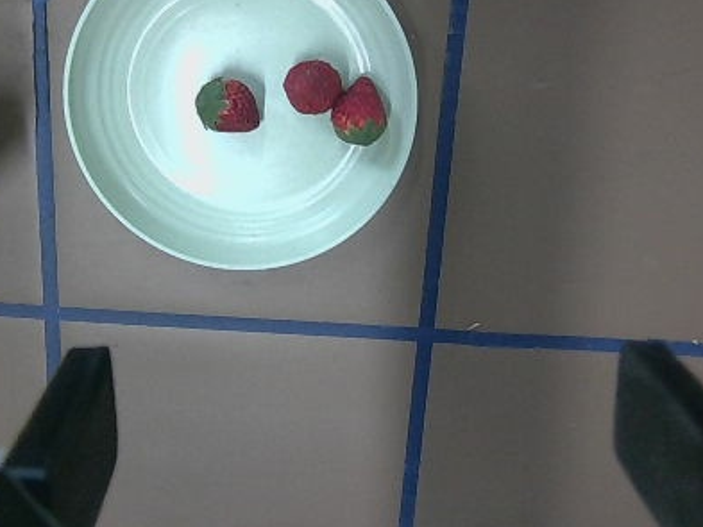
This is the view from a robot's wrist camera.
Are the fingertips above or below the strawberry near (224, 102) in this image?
below
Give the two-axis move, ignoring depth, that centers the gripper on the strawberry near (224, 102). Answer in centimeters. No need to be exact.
6 to the left / 1 up
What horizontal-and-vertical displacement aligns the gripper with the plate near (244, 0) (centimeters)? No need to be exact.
5 to the left / 6 up
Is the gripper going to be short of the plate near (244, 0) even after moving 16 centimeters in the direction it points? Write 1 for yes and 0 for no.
1
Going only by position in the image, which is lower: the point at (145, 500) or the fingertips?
the point at (145, 500)
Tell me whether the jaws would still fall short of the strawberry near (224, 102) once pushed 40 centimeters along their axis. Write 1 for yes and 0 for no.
0
